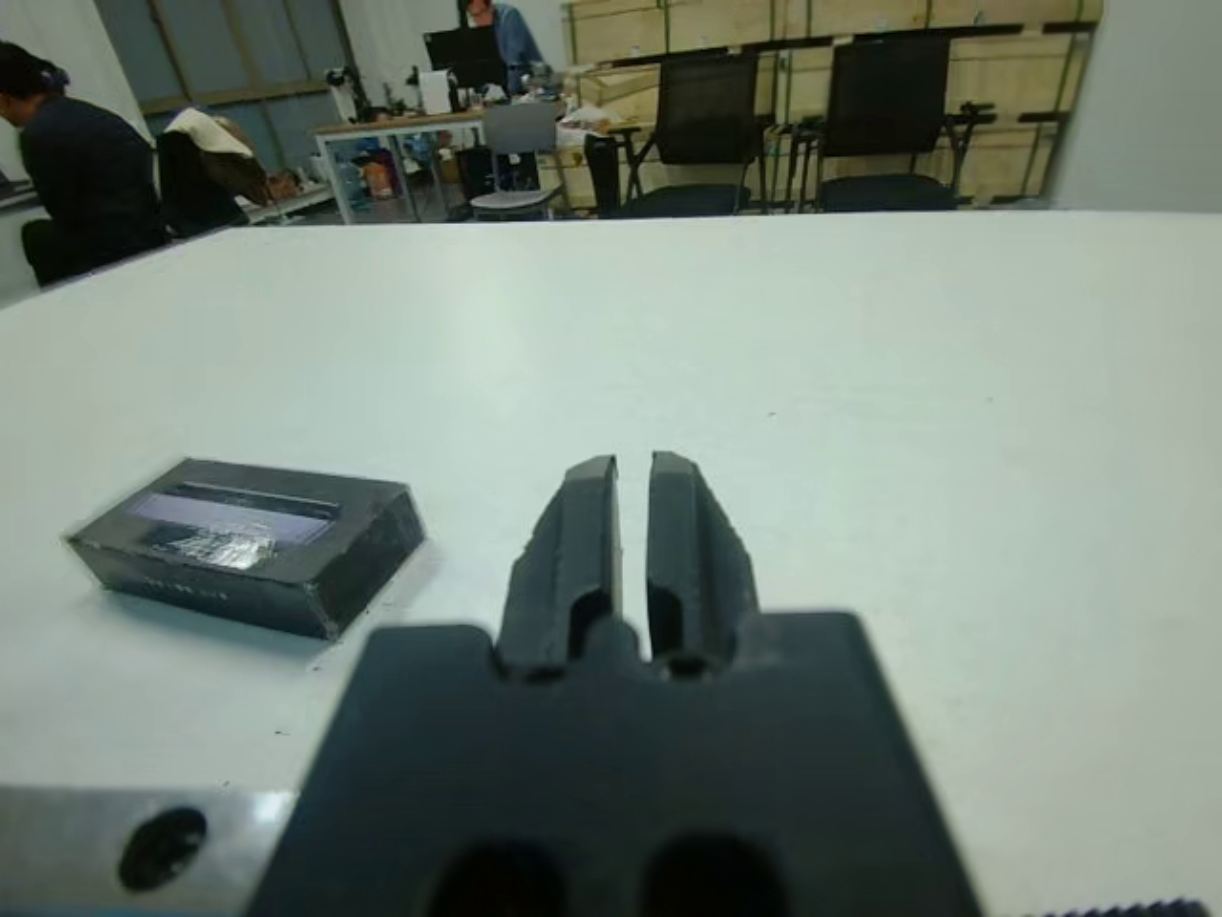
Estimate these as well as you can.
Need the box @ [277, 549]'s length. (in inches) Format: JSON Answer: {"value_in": 4.8}
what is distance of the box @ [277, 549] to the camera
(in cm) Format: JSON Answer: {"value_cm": 19.2}
